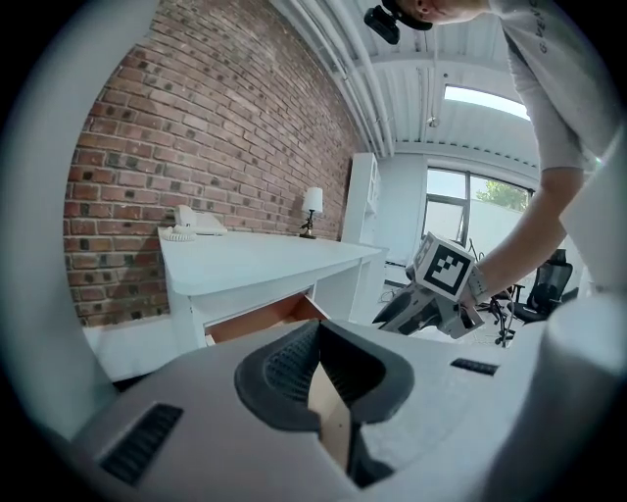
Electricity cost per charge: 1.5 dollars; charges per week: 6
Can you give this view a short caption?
White desk beside a brick wall
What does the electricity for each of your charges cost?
Each charge costs 1.5 dollars in electricity.
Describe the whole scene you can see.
A white desk with a lamp and a corded telephone stands against a red brick wall, and one of its drawers is open. On the right, a person holds a gripper with a black and white marker on it. Behind them are a window and a black office chair.
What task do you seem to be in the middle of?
Possibly opening or closing a drawer
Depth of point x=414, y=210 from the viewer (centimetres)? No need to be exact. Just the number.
246
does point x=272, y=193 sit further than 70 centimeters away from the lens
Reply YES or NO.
YES
